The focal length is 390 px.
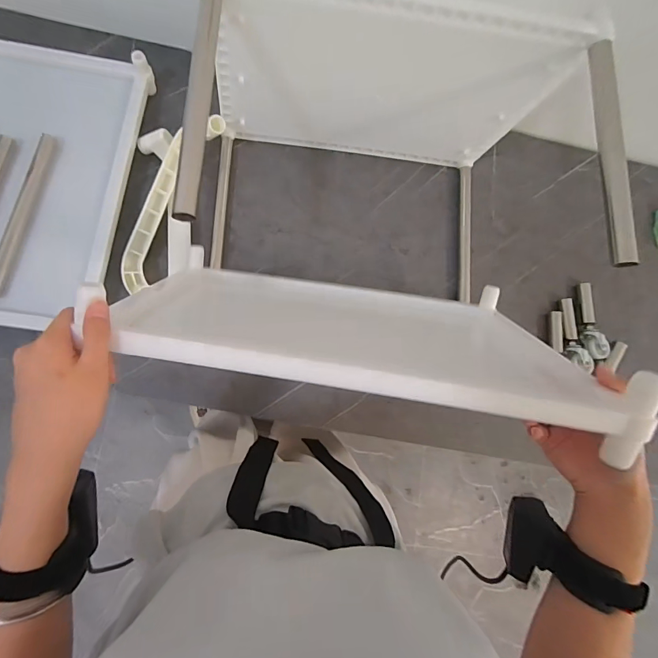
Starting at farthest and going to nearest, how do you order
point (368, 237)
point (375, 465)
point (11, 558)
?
point (375, 465) → point (368, 237) → point (11, 558)

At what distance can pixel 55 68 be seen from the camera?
0.56 m

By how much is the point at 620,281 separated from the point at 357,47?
66.1 cm

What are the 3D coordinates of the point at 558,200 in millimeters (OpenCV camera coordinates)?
(425, -244, 761)

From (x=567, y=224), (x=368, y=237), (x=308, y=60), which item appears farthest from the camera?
(x=567, y=224)

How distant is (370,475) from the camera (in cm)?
143.5

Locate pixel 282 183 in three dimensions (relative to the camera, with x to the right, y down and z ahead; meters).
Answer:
(-0.083, -0.250, 0.649)

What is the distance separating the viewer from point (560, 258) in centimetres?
76.2

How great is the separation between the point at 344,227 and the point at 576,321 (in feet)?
1.49

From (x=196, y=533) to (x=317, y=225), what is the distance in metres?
0.48

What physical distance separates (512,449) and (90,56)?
924 millimetres

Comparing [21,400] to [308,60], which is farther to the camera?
[308,60]

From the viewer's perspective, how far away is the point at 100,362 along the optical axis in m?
0.28

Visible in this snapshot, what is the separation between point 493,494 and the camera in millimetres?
1479

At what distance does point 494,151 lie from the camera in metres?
0.74

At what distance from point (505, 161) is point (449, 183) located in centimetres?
13.1

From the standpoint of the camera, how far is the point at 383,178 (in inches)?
27.50

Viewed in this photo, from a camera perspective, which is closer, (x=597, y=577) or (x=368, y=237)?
(x=597, y=577)

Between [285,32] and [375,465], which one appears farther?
[375,465]

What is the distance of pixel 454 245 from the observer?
702 mm

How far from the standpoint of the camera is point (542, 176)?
76.0 centimetres

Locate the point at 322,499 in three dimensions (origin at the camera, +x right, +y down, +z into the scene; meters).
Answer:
(-0.009, 0.176, 0.421)

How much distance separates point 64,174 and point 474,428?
748mm
